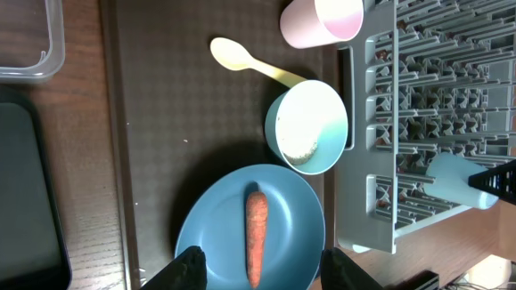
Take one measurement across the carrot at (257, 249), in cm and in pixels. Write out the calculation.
Real size ≈ 12.8 cm
Edge pixels: (257, 191), (257, 286)
Size in pixels = 286 - 191 = 95 px
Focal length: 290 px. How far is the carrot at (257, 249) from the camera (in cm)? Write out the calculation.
Depth = focal length · real size / size in pixels = 290 · 12.8 / 95 = 39.1 cm
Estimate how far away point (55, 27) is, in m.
0.26
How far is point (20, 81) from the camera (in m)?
0.25
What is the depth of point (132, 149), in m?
0.30
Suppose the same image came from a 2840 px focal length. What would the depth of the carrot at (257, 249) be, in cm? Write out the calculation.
Depth = focal length · real size / size in pixels = 2840 · 12.8 / 95 = 382.7 cm
